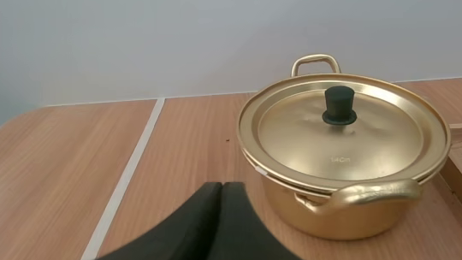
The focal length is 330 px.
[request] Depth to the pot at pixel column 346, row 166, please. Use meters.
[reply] 0.232 m
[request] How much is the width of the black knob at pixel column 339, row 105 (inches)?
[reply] 0.8 in
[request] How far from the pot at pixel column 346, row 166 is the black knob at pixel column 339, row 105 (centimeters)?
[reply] 5.2 cm
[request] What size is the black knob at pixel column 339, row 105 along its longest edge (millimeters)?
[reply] 32 mm
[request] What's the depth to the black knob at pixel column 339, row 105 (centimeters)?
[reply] 26.1 cm
